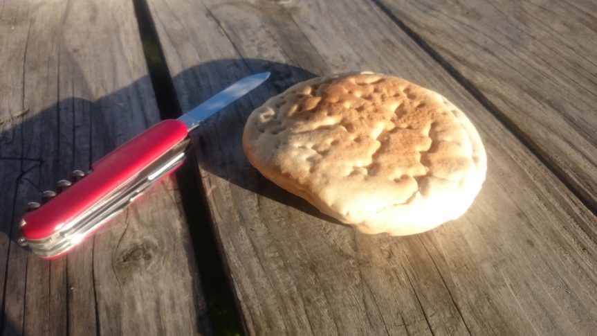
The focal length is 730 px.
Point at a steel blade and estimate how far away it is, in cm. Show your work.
Pixel: (222, 100)
Edges: (184, 122), (268, 71)
Apparent size = √((268 - 184)² + (122 - 71)²) = 98 px
Actual size ≈ 5.0 cm
Distance from the camera = focal length × actual size / apparent size = 730 × 5.0 / 98 = 37.2 cm
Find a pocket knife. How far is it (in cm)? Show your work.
Pixel: (117, 178)
Edges: (22, 244), (267, 72)
Apparent size = √((267 - 22)² + (244 - 72)²) = 299 px
Actual size ≈ 12.7 cm
Distance from the camera = focal length × actual size / apparent size = 730 × 12.7 / 299 = 31.0 cm
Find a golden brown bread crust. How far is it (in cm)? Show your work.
Pixel: (369, 152)
Edges: (247, 125), (483, 177)
Apparent size = √((483 - 247)² + (177 - 125)²) = 242 px
Actual size ≈ 10.5 cm
Distance from the camera = focal length × actual size / apparent size = 730 × 10.5 / 242 = 31.7 cm
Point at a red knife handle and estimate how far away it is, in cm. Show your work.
Pixel: (104, 181)
Edges: (23, 237), (184, 124)
Apparent size = √((184 - 23)² + (237 - 124)²) = 197 px
Actual size ≈ 8.3 cm
Distance from the camera = focal length × actual size / apparent size = 730 × 8.3 / 197 = 30.8 cm
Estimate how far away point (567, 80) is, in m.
0.402
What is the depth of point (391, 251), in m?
0.314
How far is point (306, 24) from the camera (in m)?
0.447
